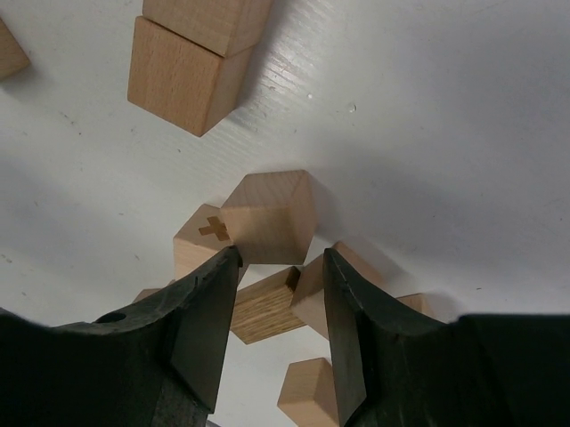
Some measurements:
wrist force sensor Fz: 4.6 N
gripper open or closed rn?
Open.

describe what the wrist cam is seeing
Several plain wooden blocks, one marked with a dark plus sign, lie scattered on a scuffed pale surface, with black gripper fingers at the bottom of the view.

How far is the point at [263, 307] from me, looking through this camera? Roughly is fine.
about 0.19 m

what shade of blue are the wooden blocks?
Not blue, they're natural light brown wood.

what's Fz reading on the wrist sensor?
4.6 N

